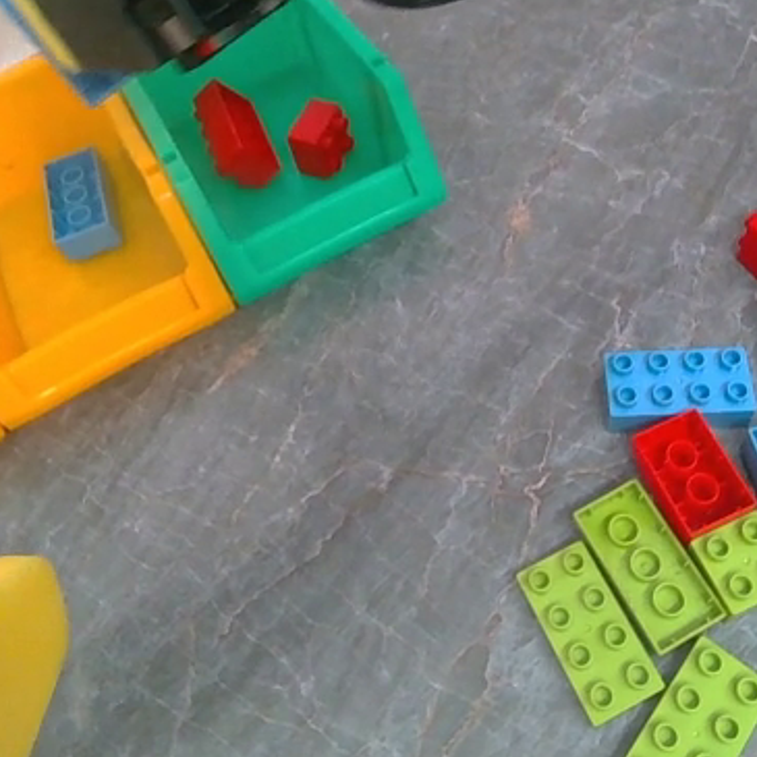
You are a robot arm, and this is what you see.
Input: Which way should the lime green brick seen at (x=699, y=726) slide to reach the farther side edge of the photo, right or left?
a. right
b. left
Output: b
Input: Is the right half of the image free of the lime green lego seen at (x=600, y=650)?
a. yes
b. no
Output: b
